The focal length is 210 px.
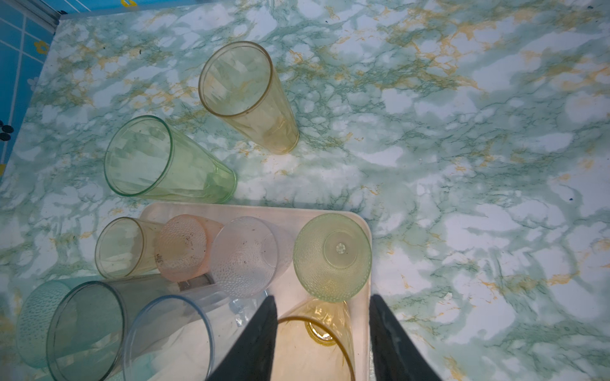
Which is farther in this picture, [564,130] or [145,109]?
[145,109]

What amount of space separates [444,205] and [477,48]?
23.7 centimetres

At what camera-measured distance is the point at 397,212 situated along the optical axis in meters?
0.30

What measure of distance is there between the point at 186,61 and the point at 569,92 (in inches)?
24.97

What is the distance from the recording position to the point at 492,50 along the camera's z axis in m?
0.32

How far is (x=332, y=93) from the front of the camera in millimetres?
354

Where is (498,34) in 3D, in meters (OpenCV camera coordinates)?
(0.269, -0.216, 0.327)

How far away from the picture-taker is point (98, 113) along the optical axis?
1.434 ft

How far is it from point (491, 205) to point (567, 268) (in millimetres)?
102

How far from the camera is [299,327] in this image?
0.947 ft

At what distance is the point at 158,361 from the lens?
7.19 inches

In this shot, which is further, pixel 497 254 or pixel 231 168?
pixel 231 168

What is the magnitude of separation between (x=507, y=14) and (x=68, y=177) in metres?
0.82

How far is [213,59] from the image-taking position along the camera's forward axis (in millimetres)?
232

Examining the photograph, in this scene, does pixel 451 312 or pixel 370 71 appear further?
pixel 370 71

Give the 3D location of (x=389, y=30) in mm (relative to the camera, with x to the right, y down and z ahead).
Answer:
(112, -243, 360)

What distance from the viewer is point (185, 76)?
1.369 ft
